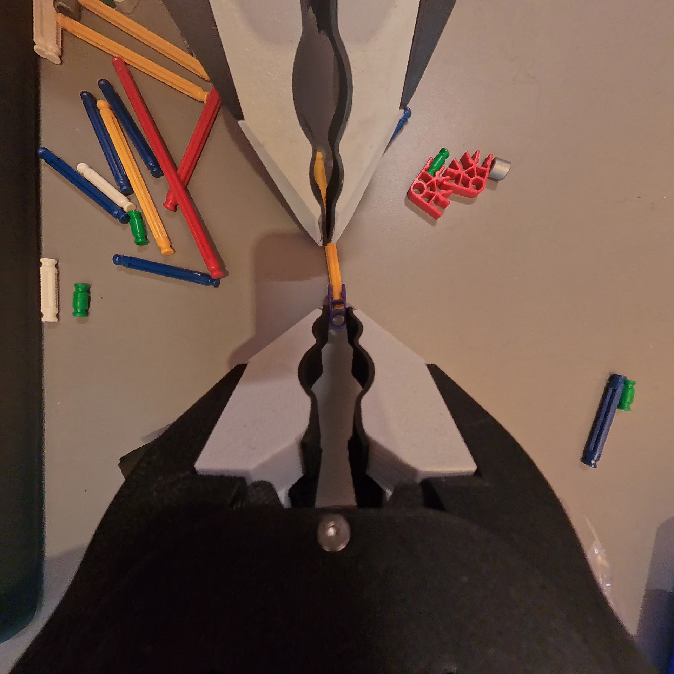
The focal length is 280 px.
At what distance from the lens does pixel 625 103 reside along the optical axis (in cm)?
16.7

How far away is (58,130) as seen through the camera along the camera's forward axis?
0.154 meters

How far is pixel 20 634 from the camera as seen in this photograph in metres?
0.153

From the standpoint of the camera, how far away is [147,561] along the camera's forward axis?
1.80 inches

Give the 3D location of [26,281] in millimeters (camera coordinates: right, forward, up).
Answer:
(-161, 147, 29)

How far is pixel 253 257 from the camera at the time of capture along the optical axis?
159mm

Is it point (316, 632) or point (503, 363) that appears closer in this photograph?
point (316, 632)

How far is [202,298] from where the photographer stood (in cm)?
15.8

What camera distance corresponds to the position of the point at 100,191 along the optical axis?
15.2 cm

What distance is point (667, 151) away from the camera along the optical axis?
16.7cm

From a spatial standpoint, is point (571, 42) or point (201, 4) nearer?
point (201, 4)

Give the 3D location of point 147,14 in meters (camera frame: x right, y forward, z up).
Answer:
(-0.104, 0.155, 0.177)

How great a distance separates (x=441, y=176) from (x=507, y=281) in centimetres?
7.1

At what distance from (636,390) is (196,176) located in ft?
0.928

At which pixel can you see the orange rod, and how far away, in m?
[334,264], 0.153 m

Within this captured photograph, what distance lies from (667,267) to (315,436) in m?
0.232

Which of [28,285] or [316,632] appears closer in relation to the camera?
[316,632]

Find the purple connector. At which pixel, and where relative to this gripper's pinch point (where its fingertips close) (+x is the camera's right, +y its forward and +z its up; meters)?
(337,308), offset (0.000, 0.001, 0.001)

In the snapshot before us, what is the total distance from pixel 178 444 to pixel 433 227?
0.160 metres
